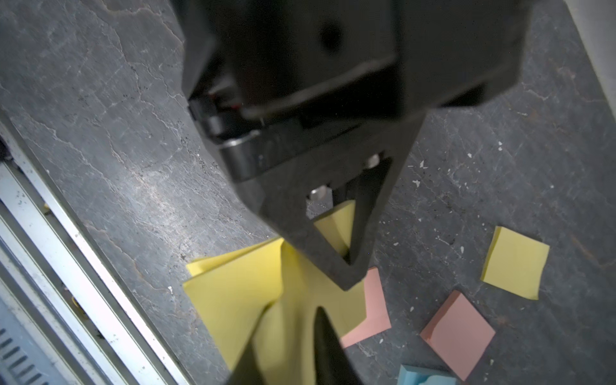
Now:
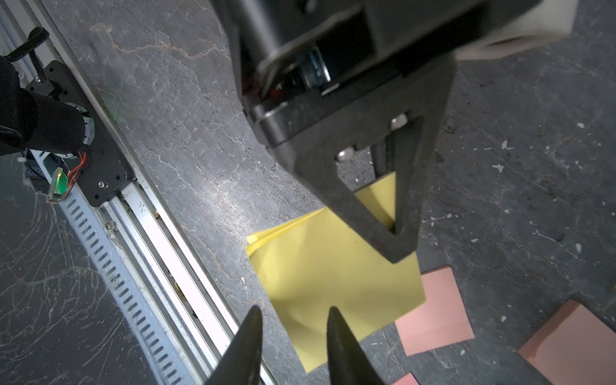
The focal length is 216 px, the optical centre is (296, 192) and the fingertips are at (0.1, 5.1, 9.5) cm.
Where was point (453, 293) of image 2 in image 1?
[378, 290]
